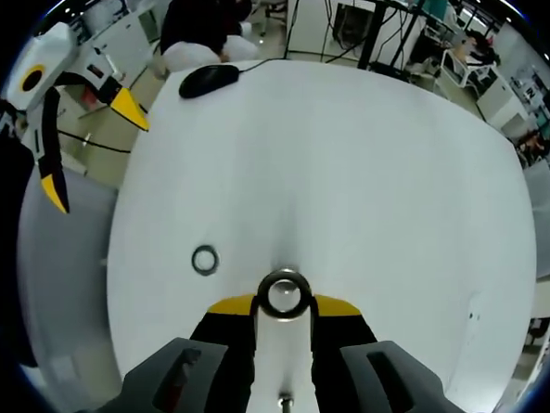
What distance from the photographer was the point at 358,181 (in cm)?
23.0

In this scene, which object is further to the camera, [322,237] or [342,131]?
[342,131]

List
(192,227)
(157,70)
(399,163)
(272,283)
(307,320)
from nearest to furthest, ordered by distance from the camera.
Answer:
(272,283)
(307,320)
(192,227)
(399,163)
(157,70)

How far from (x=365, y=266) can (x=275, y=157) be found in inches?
6.74

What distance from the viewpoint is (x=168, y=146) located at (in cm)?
25.4

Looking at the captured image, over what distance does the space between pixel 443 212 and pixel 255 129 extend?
305 millimetres

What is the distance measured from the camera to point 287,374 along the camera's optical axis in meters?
0.16

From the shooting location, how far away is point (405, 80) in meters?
1.18

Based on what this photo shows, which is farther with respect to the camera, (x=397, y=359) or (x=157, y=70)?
(x=157, y=70)

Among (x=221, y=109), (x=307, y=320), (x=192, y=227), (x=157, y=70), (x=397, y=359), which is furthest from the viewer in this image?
(x=157, y=70)

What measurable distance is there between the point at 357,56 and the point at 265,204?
202.1 cm

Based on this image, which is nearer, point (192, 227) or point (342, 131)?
point (192, 227)

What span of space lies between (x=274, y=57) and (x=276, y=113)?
169.7 centimetres

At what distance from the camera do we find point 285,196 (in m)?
0.23

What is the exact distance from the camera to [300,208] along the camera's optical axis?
22.2 cm

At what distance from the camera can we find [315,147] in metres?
0.25

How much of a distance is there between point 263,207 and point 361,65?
2.253 ft

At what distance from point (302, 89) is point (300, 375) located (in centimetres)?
40.3

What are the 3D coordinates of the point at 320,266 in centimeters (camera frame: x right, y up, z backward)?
(4.9, -6.5, -20.2)

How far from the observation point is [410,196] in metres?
0.22

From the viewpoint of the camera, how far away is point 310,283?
197 mm

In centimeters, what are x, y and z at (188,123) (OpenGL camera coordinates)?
(-13.3, 12.8, -26.5)

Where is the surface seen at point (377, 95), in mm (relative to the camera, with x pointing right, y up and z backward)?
(183, 203, -280)
